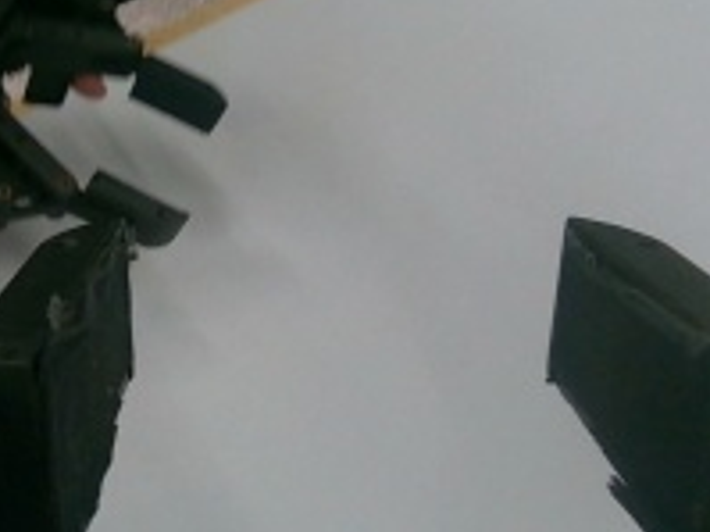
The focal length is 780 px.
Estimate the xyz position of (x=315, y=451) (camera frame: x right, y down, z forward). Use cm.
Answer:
(-1.6, 7.1, 30.1)

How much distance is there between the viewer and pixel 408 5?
44.2 centimetres

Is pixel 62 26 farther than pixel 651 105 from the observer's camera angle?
No

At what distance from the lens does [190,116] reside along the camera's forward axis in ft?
1.09

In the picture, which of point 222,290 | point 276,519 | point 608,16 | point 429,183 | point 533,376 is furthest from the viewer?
point 608,16

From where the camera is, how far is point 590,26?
42.0cm

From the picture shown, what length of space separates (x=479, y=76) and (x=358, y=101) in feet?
0.21

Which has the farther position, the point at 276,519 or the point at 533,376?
the point at 533,376

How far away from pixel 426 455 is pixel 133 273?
15.4 cm

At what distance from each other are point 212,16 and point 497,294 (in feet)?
0.80

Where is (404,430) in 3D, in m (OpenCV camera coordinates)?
(0.018, 0.063, 0.304)

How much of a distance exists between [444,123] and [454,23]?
7.6cm

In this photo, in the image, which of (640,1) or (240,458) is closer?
(240,458)

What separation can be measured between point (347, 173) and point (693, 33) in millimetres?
195

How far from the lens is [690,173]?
36.2 cm

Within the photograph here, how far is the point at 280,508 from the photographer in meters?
0.29

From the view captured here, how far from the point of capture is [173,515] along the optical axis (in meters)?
0.29

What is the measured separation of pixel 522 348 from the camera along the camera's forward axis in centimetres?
32.0

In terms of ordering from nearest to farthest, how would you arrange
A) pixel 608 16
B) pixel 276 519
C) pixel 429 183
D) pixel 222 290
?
1. pixel 276 519
2. pixel 222 290
3. pixel 429 183
4. pixel 608 16

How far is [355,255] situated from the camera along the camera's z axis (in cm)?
35.0

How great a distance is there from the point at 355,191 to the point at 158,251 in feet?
0.32

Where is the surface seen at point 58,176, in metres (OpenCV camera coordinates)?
(-0.109, -0.033, 0.275)

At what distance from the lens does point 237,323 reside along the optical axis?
0.33 m
